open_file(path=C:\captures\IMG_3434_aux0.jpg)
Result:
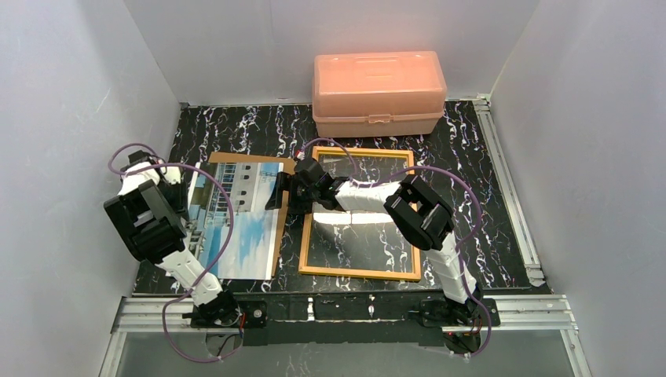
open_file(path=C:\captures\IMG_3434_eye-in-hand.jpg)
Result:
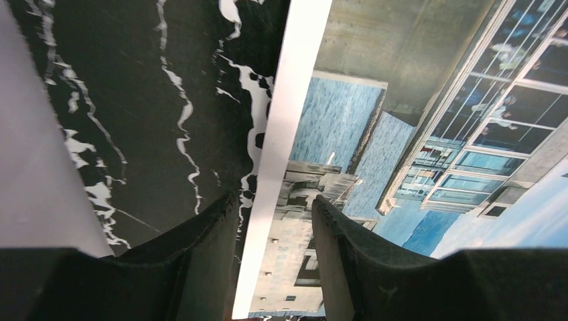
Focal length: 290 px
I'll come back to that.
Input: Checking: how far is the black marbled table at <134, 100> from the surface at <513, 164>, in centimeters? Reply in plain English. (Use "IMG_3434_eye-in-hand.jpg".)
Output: The surface at <513, 164> lies at a distance from the black marbled table at <134, 100> of about 19.6 cm.
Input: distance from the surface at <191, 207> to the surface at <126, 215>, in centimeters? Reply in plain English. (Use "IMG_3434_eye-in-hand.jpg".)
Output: The Euclidean distance from the surface at <191, 207> to the surface at <126, 215> measures 4.3 cm.
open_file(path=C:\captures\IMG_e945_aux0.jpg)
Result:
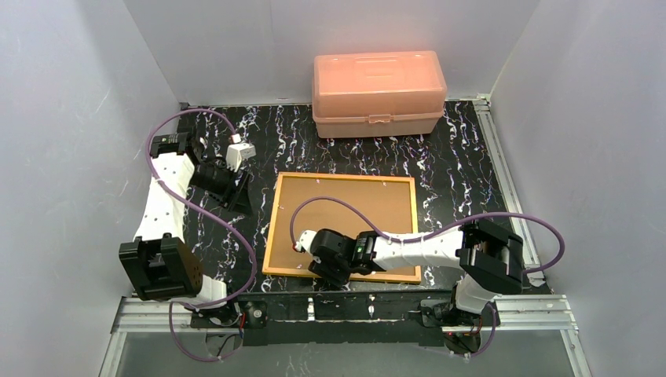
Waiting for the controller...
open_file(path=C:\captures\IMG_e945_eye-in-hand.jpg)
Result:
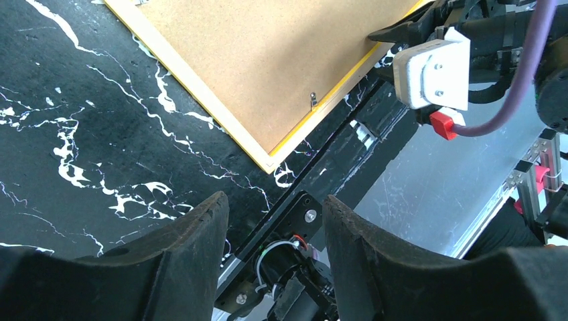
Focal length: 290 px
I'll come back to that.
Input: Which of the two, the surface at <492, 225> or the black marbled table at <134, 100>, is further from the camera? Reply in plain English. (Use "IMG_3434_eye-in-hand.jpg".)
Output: Measured from the camera, the farther of the surface at <492, 225> and the black marbled table at <134, 100> is the surface at <492, 225>.
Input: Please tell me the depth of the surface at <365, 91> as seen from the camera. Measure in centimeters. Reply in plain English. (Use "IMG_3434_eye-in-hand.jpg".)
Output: The camera is separated from the surface at <365, 91> by 12.6 cm.
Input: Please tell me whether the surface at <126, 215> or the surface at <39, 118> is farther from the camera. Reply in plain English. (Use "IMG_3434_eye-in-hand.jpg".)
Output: Of the surface at <126, 215> and the surface at <39, 118>, the one farther from the camera is the surface at <126, 215>.
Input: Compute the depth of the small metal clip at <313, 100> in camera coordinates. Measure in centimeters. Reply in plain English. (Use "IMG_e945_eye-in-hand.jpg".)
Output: Looking through the camera, the small metal clip at <313, 100> is about 34.5 cm away.
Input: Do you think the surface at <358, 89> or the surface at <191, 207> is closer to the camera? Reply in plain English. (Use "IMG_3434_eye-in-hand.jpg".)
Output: Between the surface at <191, 207> and the surface at <358, 89>, the nearer to the camera turns out to be the surface at <358, 89>.
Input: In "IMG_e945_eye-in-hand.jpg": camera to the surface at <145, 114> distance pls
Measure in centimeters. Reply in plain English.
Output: Measured from the camera, the surface at <145, 114> is 27.4 cm away.
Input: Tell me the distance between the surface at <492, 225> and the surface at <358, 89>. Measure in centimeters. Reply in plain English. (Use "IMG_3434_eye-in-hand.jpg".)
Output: Measured in 3D, the distance from the surface at <492, 225> to the surface at <358, 89> is 14.4 cm.
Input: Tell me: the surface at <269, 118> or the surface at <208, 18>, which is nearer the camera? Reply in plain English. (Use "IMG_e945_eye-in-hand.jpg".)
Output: Out of the surface at <269, 118> and the surface at <208, 18>, closest to the camera is the surface at <208, 18>.
